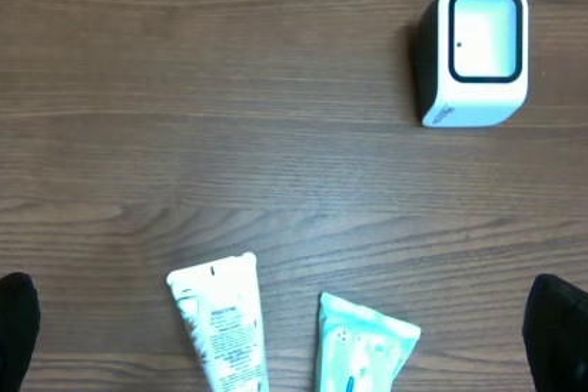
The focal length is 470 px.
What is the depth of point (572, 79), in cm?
51.9
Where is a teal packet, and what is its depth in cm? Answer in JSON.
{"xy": [368, 341], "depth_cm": 38.8}
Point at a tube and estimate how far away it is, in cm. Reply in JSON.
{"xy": [212, 286], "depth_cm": 38.4}
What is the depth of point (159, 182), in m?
0.430
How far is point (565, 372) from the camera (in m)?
0.078
